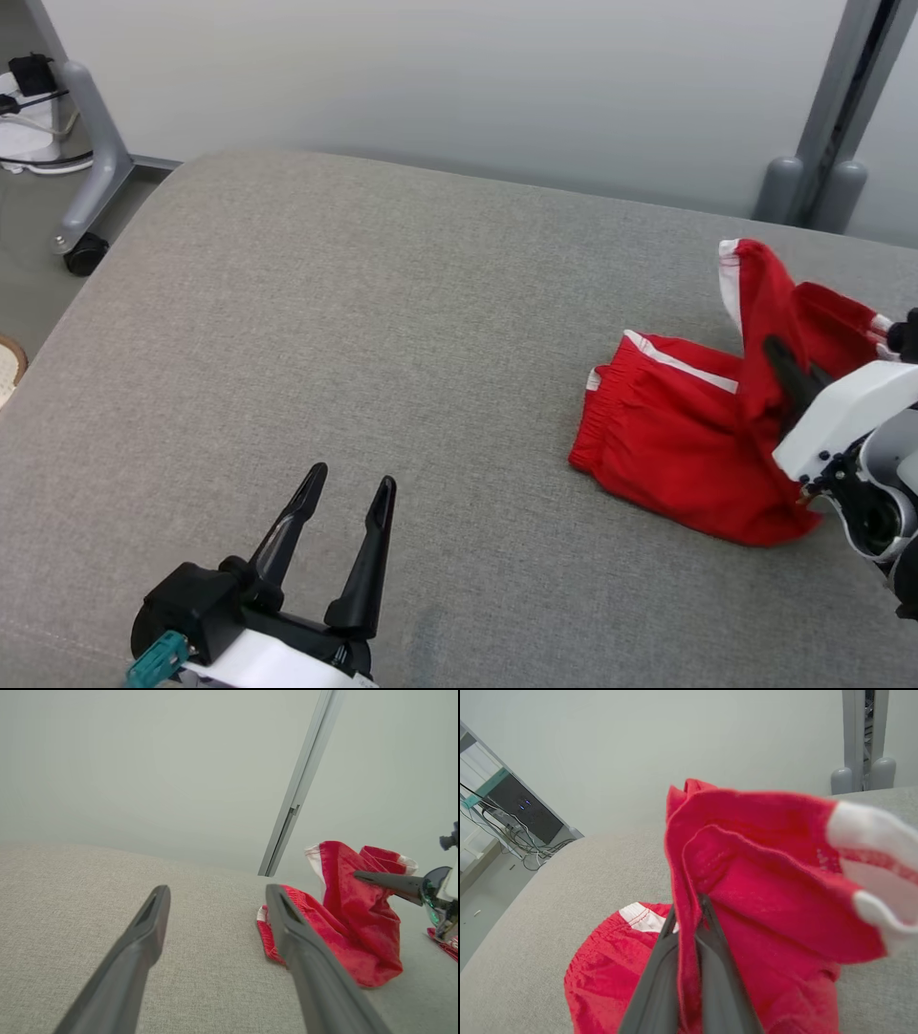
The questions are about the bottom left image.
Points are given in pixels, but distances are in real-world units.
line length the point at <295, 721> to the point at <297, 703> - 4.4 centimeters.
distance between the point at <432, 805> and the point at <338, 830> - 32.9 centimeters.
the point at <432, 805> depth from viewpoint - 80.9 centimeters.
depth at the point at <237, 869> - 83.9 centimeters.
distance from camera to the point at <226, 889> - 42.0 centimeters.
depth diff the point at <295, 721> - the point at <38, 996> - 47.1 centimeters.
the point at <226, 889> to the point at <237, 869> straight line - 42.1 centimeters.
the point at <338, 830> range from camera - 82.9 centimeters.
